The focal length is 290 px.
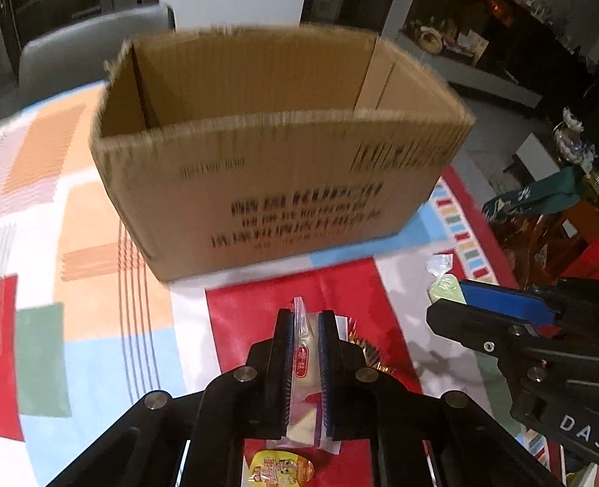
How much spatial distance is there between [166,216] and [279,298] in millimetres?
125

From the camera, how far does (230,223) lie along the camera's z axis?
0.600ft

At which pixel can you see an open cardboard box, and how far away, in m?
(271, 178), 0.157 m

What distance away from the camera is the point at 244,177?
0.150 m

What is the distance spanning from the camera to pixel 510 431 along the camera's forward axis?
0.200m

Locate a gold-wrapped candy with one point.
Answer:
(373, 357)

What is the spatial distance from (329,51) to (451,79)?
7.710 ft

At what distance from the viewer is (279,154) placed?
0.143 meters

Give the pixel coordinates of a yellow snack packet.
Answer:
(278, 471)

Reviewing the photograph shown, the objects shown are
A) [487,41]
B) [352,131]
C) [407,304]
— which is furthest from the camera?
[487,41]

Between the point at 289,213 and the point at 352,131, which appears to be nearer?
the point at 352,131

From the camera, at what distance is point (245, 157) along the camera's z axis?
0.453 feet

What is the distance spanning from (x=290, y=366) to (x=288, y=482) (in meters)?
0.147

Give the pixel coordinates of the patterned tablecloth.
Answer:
(47, 302)

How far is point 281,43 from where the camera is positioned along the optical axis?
0.705 feet

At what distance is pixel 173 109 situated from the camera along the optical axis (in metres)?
0.239

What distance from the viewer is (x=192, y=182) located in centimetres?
14.1

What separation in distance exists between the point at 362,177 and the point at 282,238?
7.8 centimetres

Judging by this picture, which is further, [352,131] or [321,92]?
[321,92]

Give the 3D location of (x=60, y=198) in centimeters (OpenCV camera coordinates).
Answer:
(-27.9, -5.2, 25.4)

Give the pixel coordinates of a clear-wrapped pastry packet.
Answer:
(304,359)

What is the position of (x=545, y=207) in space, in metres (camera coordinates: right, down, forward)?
(0.431, -0.064, 0.377)
